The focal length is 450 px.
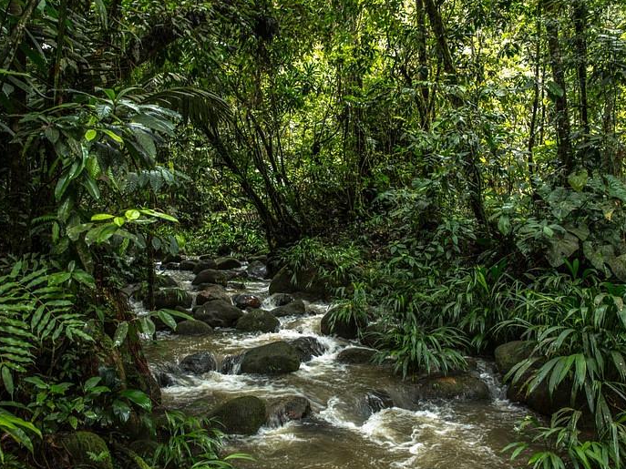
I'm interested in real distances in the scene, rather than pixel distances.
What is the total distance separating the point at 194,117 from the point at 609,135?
4606 mm

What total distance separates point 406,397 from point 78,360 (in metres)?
3.28

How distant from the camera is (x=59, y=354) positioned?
2.42 m

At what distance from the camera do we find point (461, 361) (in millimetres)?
4965

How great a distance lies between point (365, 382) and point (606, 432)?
2.44 meters

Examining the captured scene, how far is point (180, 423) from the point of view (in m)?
3.07

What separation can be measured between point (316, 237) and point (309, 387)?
17.2 feet

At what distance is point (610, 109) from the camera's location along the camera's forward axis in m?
6.02

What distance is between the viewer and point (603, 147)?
520 cm

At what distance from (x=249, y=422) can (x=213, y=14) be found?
14.6ft

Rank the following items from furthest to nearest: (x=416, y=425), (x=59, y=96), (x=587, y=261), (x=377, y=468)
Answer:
(x=587, y=261) > (x=416, y=425) > (x=377, y=468) > (x=59, y=96)

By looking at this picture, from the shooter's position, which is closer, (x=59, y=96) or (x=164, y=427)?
(x=59, y=96)

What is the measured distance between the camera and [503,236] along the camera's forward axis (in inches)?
233

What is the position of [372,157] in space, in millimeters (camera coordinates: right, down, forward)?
(1246, -1634, 9423)

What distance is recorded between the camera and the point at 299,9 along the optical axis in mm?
7074

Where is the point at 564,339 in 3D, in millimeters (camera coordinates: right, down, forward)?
(2008, 837, 3590)

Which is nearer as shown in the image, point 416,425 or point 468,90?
point 416,425

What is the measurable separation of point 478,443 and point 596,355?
46.9 inches

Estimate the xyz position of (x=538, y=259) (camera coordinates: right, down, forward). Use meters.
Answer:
(2.75, 0.30, 5.46)

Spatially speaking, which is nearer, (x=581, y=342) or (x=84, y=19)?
(x=84, y=19)

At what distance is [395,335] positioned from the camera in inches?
212

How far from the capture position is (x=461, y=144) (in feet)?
18.4

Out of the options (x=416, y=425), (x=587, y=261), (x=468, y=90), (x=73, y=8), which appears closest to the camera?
(x=73, y=8)
